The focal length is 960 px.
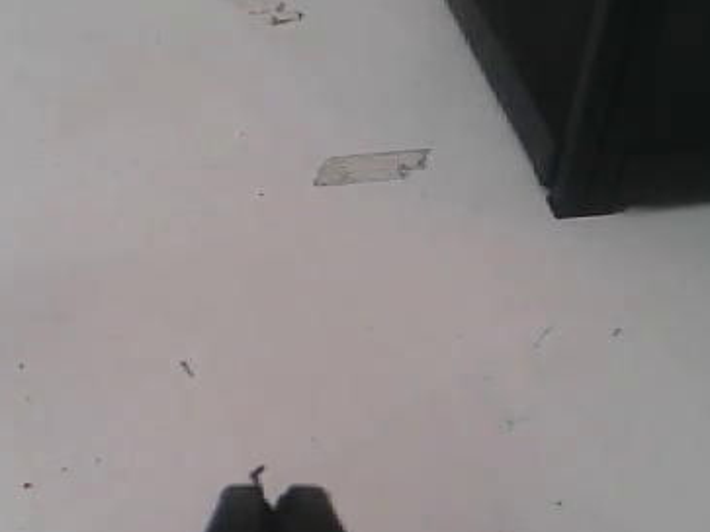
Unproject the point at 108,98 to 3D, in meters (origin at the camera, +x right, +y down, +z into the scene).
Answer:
(-0.121, -0.082, 0.466)

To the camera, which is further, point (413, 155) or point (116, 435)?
point (413, 155)

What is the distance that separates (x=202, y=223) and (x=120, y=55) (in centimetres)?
16.4

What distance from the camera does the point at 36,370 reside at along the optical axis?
31.6 centimetres

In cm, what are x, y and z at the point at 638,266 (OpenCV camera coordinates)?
(10.6, 0.1, 37.6)

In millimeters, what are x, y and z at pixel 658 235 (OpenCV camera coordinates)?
(117, -11, 392)

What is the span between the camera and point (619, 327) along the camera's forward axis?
0.35 m

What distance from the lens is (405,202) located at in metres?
0.40

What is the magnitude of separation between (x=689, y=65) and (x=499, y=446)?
25.2cm

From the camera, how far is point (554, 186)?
0.41 m

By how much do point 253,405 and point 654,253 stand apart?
0.17 meters

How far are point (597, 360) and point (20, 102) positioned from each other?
0.977 ft

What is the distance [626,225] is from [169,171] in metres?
0.19

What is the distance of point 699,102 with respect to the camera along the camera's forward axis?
44.1cm

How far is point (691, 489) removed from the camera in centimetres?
29.1

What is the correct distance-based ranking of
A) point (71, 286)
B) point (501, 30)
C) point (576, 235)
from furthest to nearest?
1. point (501, 30)
2. point (576, 235)
3. point (71, 286)

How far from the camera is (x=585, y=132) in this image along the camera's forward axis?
38.8 centimetres

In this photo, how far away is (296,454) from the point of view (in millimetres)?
293

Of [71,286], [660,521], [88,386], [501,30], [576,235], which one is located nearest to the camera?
[660,521]

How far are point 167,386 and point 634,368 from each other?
0.15 metres

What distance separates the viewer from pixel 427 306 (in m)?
0.35

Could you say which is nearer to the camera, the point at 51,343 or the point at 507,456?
the point at 507,456
